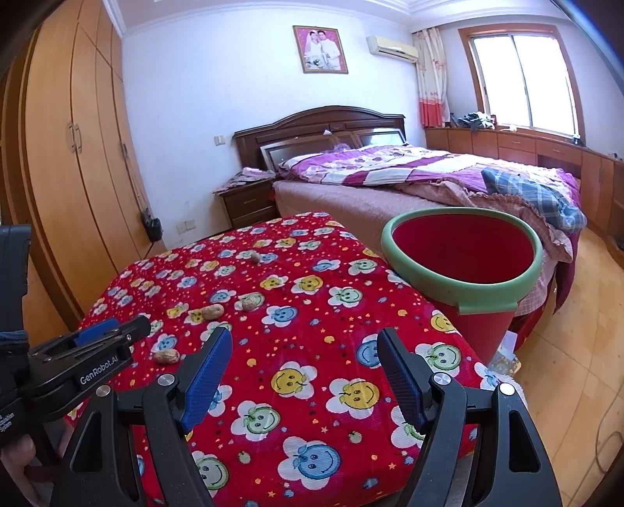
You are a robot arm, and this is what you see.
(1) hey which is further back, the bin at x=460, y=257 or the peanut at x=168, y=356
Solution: The bin.
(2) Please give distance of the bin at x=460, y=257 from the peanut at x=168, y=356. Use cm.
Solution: Approx. 48.4 cm.
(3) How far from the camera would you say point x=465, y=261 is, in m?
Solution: Approx. 0.385 m.
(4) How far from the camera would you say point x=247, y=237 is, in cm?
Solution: Approx. 50.6 cm.
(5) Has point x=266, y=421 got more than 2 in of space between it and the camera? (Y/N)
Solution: Y.
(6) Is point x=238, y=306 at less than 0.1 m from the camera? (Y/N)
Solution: N.
